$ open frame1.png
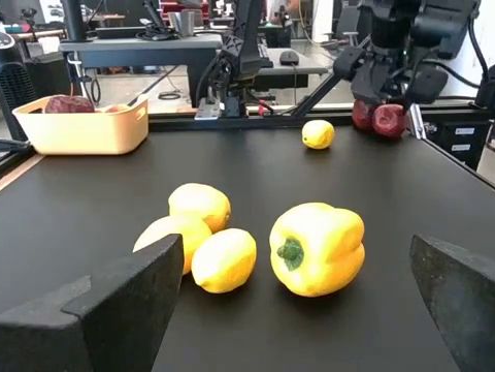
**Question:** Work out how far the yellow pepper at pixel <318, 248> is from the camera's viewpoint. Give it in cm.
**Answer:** The yellow pepper at pixel <318, 248> sits about 27.0 cm away.

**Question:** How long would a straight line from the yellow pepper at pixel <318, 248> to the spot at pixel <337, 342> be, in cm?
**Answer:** approx 7.5 cm

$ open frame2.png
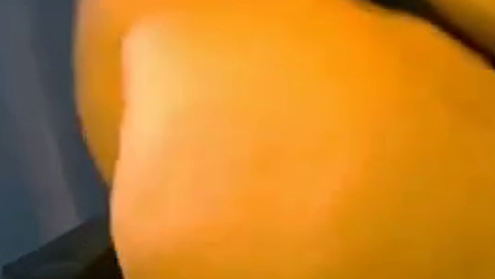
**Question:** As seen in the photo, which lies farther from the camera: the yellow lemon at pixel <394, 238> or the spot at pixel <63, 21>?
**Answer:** The spot at pixel <63, 21> lies farther out.

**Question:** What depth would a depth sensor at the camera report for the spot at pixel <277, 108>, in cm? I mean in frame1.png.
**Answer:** The depth is 77.4 cm.

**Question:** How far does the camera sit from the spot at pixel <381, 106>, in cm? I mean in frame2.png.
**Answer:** Somewhere near 7.0 cm.

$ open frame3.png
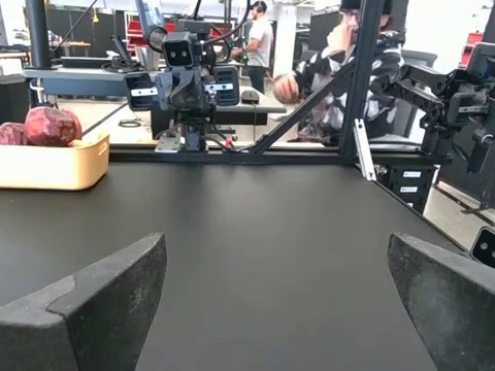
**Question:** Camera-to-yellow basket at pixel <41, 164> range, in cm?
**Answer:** Roughly 53.3 cm.

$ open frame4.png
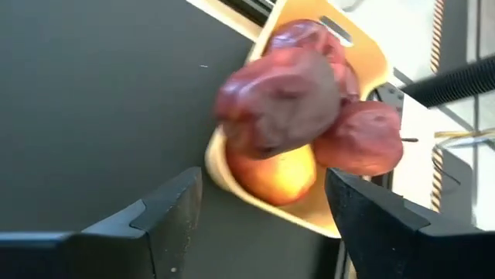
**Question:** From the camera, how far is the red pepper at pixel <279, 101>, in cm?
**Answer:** Roughly 17.6 cm from the viewpoint.

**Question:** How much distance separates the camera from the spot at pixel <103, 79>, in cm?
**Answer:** Roughly 24.1 cm.

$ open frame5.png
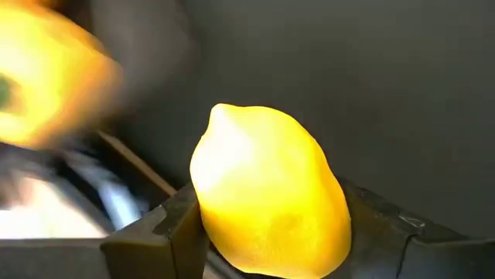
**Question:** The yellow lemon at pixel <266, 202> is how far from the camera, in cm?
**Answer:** About 7.5 cm.

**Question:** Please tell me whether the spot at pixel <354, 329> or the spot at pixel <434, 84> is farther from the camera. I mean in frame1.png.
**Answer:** The spot at pixel <434, 84>, I'd say.

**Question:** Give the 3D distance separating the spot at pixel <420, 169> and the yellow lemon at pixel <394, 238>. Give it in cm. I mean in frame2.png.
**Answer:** 0.8 cm or so.

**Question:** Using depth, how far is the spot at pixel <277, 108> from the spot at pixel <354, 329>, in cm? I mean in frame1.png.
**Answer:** Around 58.7 cm, point to point.

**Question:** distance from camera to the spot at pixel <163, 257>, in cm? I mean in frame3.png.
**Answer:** Roughly 10.3 cm.

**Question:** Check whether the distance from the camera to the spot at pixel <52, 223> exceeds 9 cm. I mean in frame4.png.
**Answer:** yes

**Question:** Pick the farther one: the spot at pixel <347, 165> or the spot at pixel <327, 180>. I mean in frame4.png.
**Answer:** That's the spot at pixel <347, 165>.

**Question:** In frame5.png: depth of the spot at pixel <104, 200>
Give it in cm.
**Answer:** Close to 20.3 cm.

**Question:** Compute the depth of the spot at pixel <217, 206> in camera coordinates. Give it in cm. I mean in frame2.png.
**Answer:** I'd estimate 7.1 cm.

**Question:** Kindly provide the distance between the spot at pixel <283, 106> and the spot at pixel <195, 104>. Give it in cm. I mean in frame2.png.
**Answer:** Somewhere around 1.1 cm.

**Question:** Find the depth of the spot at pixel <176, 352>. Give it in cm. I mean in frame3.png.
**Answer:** 28.6 cm, roughly.

